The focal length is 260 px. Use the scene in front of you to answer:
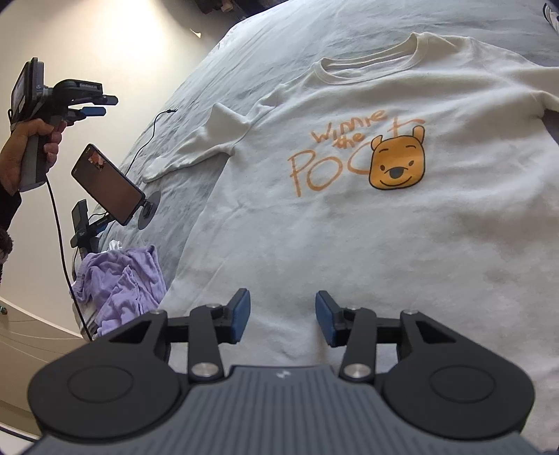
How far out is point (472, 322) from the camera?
0.100 m

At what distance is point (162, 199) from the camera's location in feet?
1.441

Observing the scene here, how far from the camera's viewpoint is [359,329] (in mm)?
78

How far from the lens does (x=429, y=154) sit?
15.9 cm

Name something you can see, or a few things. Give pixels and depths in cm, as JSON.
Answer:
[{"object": "shirt", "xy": [349, 228], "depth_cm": 17.8}]

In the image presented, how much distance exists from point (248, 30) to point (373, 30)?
99.1 centimetres

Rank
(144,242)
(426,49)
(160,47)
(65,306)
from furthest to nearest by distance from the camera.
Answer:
1. (160,47)
2. (65,306)
3. (144,242)
4. (426,49)

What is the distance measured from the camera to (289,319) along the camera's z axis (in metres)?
0.172

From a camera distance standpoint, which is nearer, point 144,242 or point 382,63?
point 382,63

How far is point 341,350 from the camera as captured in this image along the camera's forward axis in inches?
5.50

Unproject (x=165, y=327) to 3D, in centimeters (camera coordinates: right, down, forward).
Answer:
(-4.0, 3.3, 8.0)

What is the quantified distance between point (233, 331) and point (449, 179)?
156 millimetres

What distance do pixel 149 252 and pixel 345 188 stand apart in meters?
0.292

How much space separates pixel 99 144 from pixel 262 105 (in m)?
1.648

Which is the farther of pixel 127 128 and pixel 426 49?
pixel 127 128

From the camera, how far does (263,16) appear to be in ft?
3.454

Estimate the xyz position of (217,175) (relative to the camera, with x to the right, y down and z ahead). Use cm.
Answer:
(-8.6, -7.7, 34.0)

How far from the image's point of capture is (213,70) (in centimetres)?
85.4
